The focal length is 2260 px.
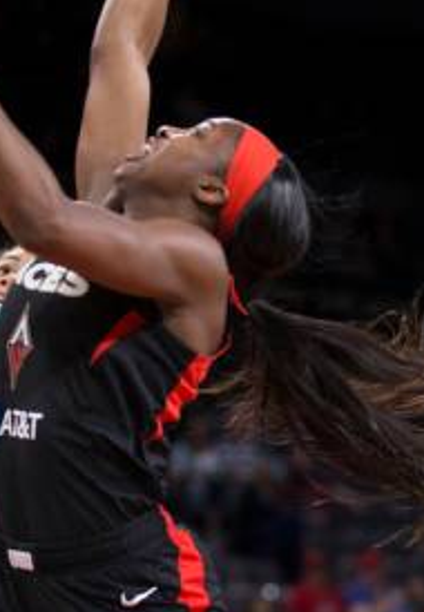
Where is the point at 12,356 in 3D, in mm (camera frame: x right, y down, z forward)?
(-459, 116, 5174)

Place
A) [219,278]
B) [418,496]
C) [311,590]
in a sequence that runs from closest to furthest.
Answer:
[219,278] → [418,496] → [311,590]

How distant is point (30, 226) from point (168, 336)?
1.67 feet

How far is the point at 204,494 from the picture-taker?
17.8 metres

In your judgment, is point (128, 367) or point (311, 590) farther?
point (311, 590)

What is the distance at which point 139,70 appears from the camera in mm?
5873

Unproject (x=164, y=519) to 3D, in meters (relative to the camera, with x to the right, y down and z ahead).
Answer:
(-0.11, 0.49, 5.17)

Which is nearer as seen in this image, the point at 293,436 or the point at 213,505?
the point at 293,436

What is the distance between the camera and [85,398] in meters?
5.06

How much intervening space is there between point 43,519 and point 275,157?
99cm

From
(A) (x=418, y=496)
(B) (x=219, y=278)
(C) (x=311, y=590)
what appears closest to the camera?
(B) (x=219, y=278)

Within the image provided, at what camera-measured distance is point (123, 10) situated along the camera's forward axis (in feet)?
19.6

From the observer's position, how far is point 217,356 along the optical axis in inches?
209

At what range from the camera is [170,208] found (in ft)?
16.8

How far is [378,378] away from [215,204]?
35.4 inches

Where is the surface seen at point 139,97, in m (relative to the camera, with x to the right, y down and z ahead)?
(-0.19, -0.54, 5.80)

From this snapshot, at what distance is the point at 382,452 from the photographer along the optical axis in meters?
5.87

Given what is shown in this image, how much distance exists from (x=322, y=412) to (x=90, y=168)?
33.7 inches

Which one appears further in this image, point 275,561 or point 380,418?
point 275,561

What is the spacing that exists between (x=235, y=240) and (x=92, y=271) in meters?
0.52

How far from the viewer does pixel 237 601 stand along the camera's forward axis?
617 inches

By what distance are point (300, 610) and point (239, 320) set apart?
10.7 metres

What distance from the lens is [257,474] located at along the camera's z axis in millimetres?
18592
